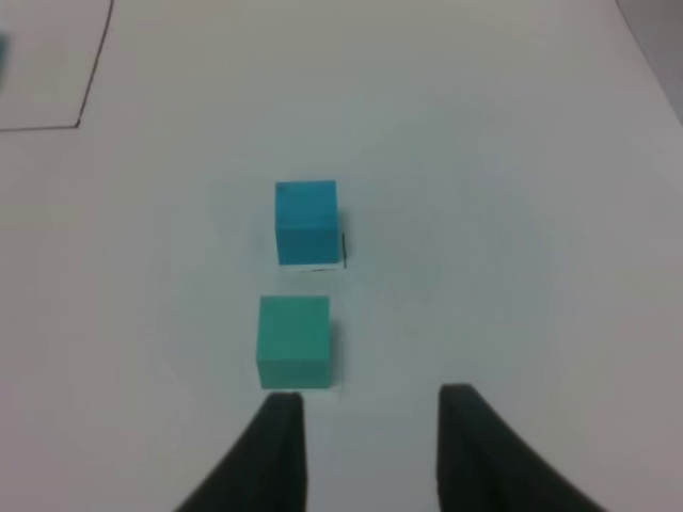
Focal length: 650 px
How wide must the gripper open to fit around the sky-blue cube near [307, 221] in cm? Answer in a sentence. To grasp the sky-blue cube near [307, 221], the gripper must open about 4.0cm.
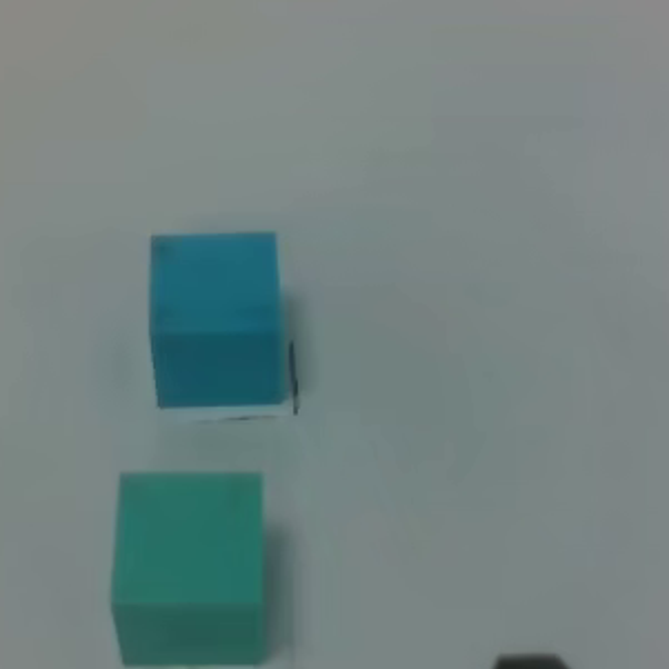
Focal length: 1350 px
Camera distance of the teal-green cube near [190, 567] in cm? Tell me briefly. The teal-green cube near [190, 567] is at a depth of 36.1cm.
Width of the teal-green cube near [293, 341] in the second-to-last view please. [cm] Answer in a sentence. The physical width of the teal-green cube near [293, 341] in the second-to-last view comes out to 4.1cm.
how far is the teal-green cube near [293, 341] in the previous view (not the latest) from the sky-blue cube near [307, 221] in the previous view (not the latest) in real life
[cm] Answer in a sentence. The direct distance between the sky-blue cube near [307, 221] in the previous view (not the latest) and the teal-green cube near [293, 341] in the previous view (not the latest) works out to 8.6cm.
